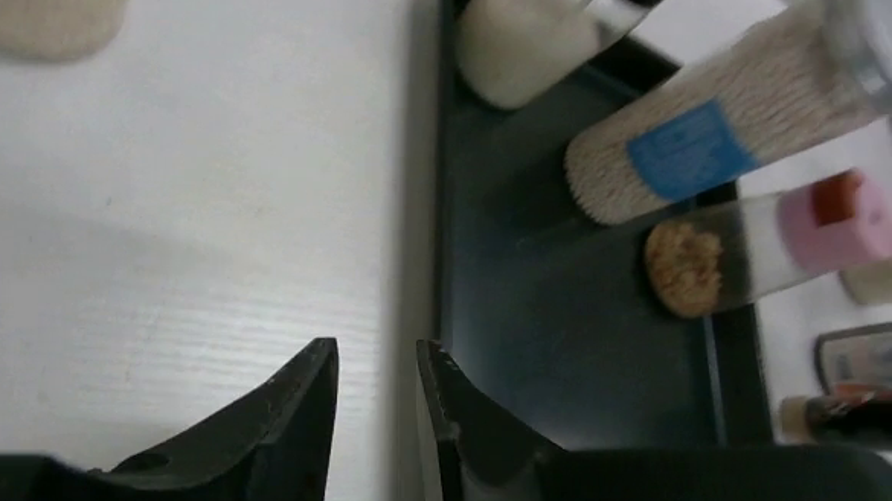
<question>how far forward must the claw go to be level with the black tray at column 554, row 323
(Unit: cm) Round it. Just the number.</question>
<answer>10</answer>
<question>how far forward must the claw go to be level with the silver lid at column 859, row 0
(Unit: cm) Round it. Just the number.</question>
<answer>14</answer>
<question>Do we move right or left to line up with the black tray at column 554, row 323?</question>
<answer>right</answer>
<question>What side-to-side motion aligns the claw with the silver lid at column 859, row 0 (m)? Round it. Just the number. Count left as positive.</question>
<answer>-0.18</answer>
